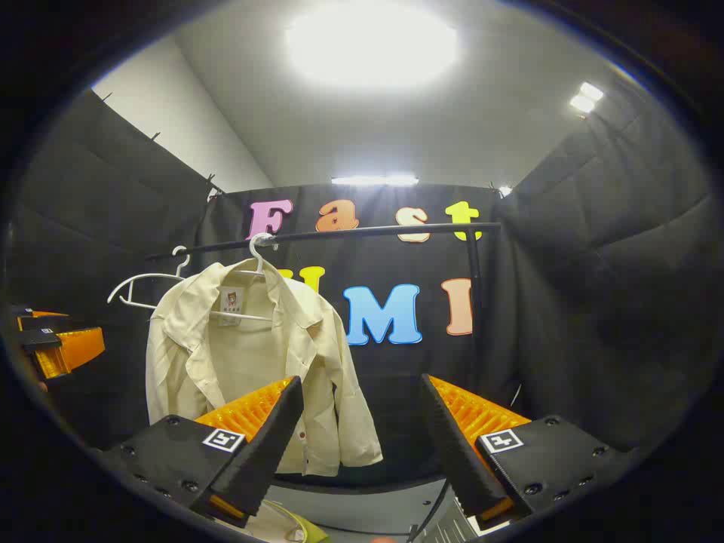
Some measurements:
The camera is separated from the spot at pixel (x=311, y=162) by 264.0 cm.
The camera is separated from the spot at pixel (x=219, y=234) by 122.3 cm.
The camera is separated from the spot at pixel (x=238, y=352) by 42.5 cm.
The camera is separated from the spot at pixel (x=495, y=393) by 87.3 cm.
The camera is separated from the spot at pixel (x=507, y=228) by 111.1 cm.
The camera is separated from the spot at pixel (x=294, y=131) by 214.2 cm.
